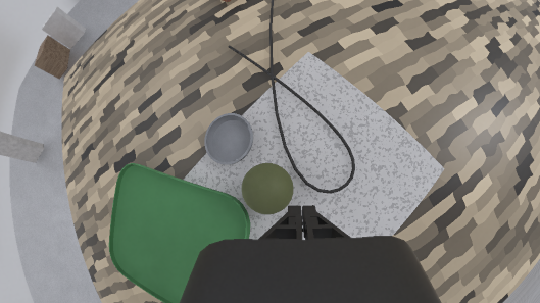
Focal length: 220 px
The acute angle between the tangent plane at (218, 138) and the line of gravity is 89 degrees.
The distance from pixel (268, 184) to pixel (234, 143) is 95 mm.
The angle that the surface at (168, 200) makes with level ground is 0 degrees.
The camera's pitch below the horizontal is 73 degrees.
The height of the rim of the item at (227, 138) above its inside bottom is 10 mm.
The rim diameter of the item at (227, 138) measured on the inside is 62 mm.
